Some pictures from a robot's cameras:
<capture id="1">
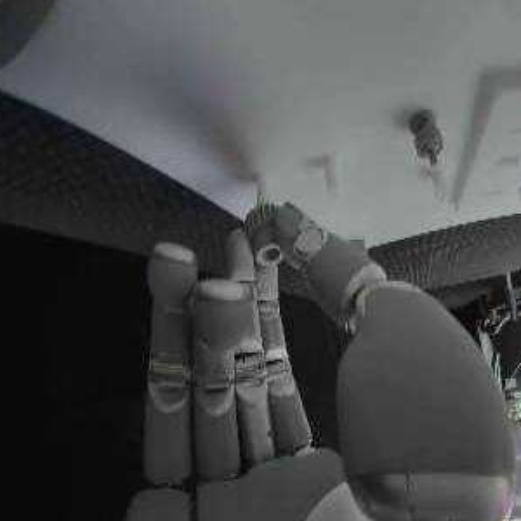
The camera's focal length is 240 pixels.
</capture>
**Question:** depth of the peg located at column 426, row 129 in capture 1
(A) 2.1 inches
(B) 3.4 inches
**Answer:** B

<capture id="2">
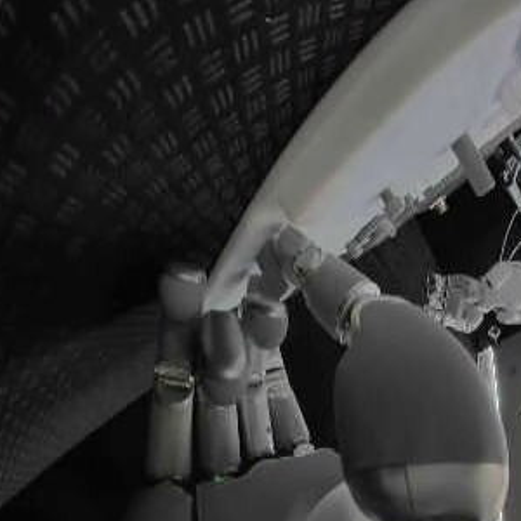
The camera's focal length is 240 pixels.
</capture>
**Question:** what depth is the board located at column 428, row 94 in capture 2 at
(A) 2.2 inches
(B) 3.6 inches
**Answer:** A

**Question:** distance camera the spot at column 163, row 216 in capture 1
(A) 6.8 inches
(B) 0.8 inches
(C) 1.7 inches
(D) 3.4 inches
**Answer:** A

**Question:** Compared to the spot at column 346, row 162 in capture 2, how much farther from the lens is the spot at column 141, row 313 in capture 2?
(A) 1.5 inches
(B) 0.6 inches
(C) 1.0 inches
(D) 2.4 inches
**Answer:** A

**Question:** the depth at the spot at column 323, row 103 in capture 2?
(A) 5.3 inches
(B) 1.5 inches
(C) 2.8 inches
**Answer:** C

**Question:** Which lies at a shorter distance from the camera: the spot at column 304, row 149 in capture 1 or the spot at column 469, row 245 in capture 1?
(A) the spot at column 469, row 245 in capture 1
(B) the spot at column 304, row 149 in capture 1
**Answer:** B

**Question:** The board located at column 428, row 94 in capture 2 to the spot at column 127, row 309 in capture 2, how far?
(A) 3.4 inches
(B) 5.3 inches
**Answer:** B

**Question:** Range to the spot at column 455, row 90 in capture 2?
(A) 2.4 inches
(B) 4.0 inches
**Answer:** A

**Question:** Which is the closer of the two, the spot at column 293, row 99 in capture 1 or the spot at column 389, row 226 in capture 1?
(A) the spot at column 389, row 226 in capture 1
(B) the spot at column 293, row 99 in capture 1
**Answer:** B

